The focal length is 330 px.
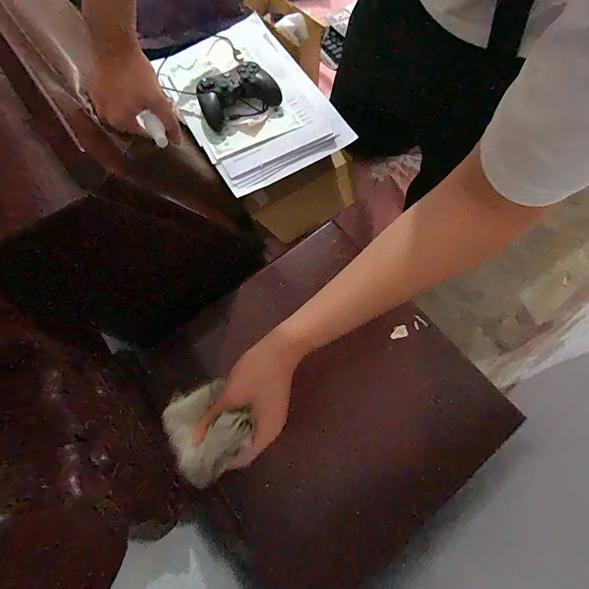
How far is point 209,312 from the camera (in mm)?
651

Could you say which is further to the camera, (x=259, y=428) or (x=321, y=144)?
(x=321, y=144)

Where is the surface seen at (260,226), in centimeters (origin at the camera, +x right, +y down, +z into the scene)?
(-7.1, -14.4, 69.6)

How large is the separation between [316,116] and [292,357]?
0.487 m

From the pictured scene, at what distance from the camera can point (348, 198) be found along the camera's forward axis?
72.7 centimetres

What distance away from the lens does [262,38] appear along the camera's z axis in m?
0.692

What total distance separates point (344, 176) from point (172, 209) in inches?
14.34

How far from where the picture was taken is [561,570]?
33.3 centimetres

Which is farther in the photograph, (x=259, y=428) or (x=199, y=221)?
(x=199, y=221)

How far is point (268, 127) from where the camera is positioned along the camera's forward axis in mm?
618

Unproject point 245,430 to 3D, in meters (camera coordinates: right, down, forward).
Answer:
(-0.049, 0.136, 0.332)

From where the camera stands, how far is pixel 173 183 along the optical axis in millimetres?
626

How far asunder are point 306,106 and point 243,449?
60.0 cm

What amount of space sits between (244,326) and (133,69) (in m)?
0.440

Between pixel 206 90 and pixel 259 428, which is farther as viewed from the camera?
pixel 206 90

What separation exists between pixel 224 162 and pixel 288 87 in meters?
0.211

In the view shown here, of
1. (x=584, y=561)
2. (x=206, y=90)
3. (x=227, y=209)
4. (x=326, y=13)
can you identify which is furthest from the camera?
(x=326, y=13)

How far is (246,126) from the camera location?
2.002 ft

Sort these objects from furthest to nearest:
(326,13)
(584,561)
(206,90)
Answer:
(326,13) → (206,90) → (584,561)

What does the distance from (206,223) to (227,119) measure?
0.195 m

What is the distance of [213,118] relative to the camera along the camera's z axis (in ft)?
1.989

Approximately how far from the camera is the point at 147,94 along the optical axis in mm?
414

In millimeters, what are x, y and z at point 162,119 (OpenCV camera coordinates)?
(-170, -225, 427)
